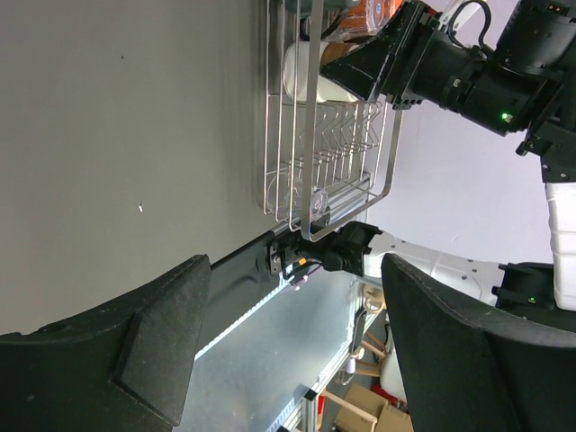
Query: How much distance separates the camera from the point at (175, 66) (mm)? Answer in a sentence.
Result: The camera's distance to the point at (175, 66) comes out to 371 mm.
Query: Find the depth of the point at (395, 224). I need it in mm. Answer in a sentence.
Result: Looking through the camera, the point at (395, 224) is about 905 mm away.
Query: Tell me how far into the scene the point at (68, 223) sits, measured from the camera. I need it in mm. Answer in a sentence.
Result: Relative to the camera, the point at (68, 223) sits at a depth of 323 mm.
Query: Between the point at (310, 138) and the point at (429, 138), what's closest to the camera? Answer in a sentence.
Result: Between the point at (310, 138) and the point at (429, 138), the one that comes first in depth is the point at (310, 138).
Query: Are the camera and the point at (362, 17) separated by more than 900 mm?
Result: No
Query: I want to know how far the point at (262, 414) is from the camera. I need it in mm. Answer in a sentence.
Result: Along the camera's viewing axis, the point at (262, 414) is 739 mm out.
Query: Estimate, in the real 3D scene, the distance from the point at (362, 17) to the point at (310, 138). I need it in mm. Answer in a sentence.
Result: The distance separating the point at (362, 17) and the point at (310, 138) is roughly 187 mm.
